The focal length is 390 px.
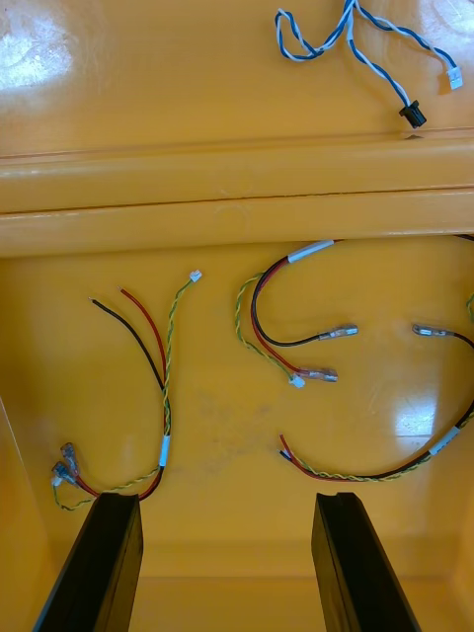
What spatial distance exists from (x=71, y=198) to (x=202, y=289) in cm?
9.1

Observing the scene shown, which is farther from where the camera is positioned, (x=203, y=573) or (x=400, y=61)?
(x=203, y=573)

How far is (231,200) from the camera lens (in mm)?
130

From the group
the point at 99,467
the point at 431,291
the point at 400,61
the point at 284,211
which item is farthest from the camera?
the point at 99,467

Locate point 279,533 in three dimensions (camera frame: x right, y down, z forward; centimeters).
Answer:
(3.7, 15.6, 27.6)

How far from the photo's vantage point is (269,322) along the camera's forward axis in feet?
0.703

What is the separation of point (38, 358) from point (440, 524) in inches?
11.44

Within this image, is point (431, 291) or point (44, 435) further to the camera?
point (44, 435)

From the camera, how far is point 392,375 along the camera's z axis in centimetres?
22.4

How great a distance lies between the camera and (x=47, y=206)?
0.132 metres

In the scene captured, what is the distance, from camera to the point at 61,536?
28.4cm

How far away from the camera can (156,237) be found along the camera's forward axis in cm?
13.5

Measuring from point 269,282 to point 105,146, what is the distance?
0.104 m

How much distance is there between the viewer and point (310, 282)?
0.205m

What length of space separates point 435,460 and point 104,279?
23.2 centimetres

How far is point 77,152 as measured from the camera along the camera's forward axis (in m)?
0.184

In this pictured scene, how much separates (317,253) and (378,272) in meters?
0.034

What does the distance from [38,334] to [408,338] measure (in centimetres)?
20.9

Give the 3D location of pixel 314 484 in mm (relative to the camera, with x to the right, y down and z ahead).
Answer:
(57, 112, 257)

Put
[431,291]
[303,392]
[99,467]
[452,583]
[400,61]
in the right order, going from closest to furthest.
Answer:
[400,61] < [431,291] < [303,392] < [99,467] < [452,583]

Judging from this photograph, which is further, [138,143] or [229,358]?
[229,358]

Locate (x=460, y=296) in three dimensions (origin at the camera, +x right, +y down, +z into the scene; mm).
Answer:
(124, -10, 206)

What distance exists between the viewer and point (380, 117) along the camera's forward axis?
6.91 inches
